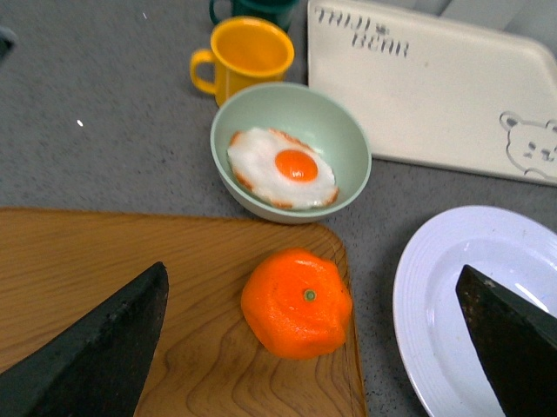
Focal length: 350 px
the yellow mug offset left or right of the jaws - 3.7 centimeters left.
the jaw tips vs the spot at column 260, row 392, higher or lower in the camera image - Higher.
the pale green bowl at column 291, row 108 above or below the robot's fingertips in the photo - Above.
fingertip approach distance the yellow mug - 29.4 centimeters.
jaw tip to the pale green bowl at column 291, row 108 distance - 24.8 centimeters.
